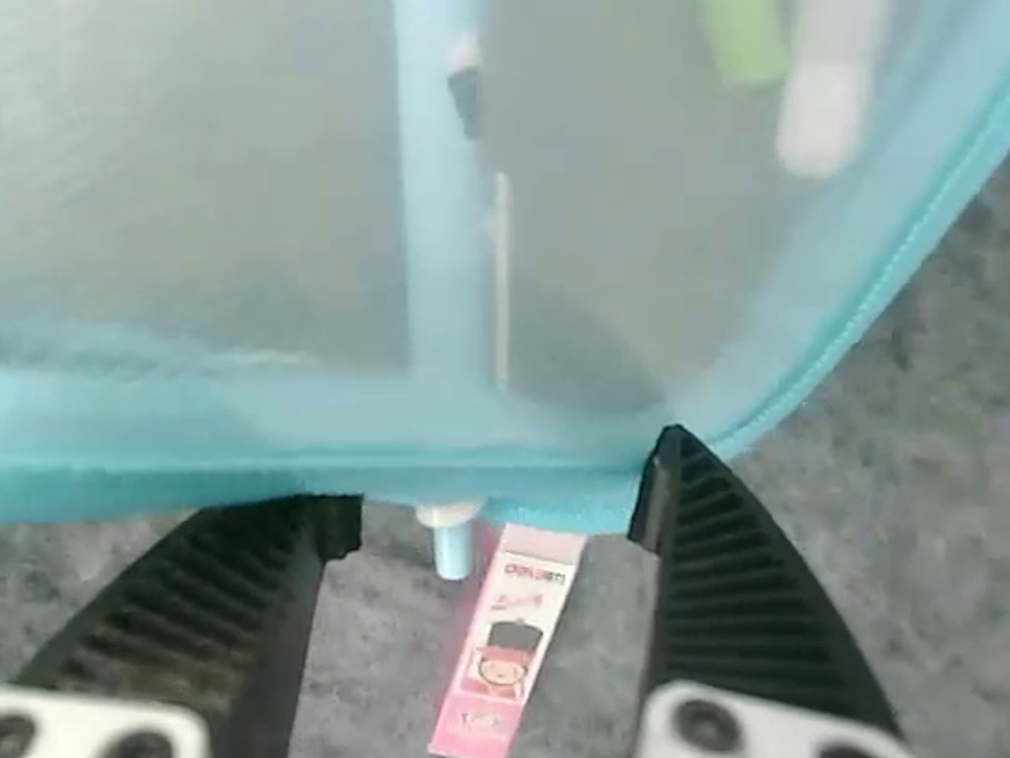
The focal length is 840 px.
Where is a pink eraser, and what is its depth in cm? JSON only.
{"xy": [534, 564], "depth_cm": 15.7}
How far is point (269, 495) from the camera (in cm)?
11.0
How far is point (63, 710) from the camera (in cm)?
7.5
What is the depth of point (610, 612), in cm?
17.6
